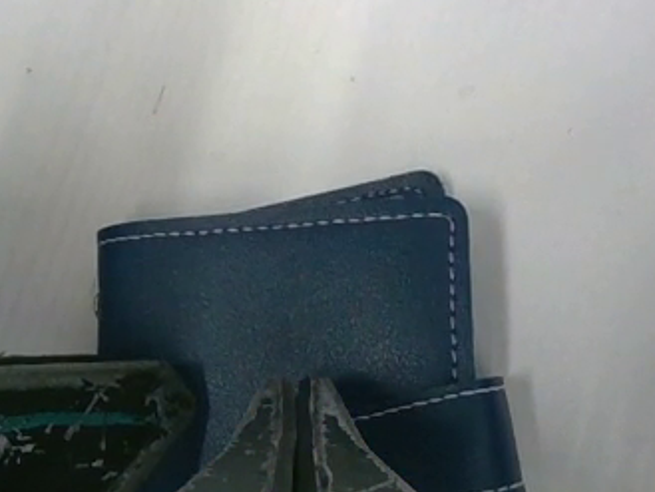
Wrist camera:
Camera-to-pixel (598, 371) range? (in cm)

Approximately 15.1 cm.

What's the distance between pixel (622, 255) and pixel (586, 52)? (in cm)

Approximately 3.9 cm.

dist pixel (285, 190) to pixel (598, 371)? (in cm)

Approximately 7.1 cm.

